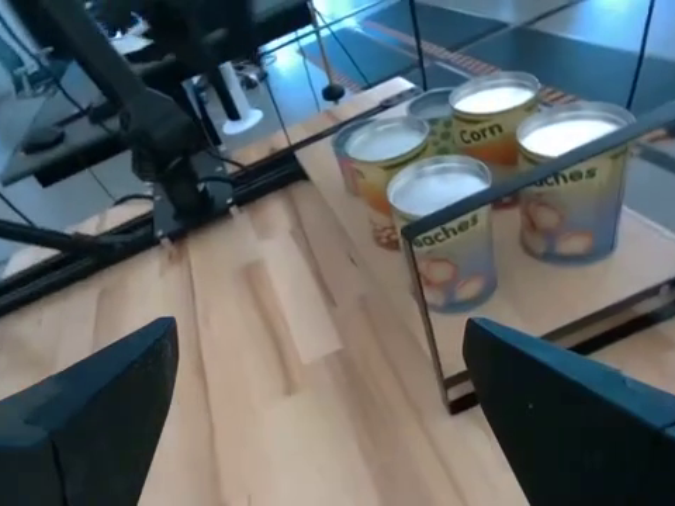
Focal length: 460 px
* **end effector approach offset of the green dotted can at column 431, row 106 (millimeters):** 380
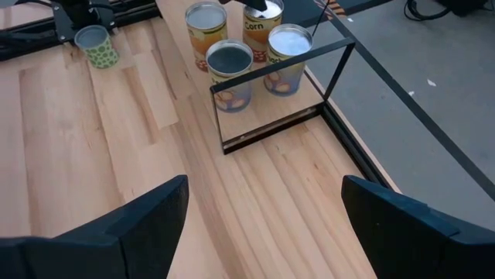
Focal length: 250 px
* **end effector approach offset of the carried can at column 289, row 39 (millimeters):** 318
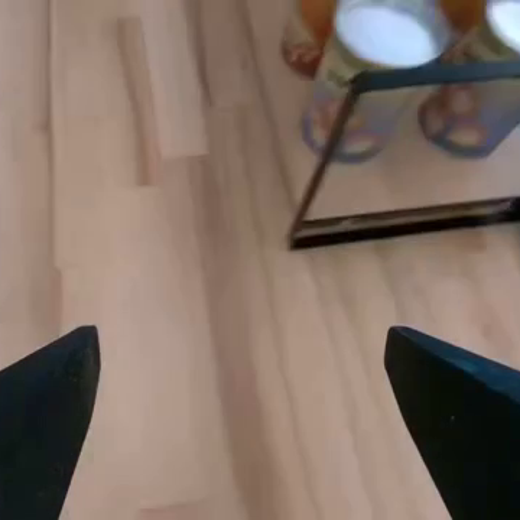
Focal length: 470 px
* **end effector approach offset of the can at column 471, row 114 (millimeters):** 248
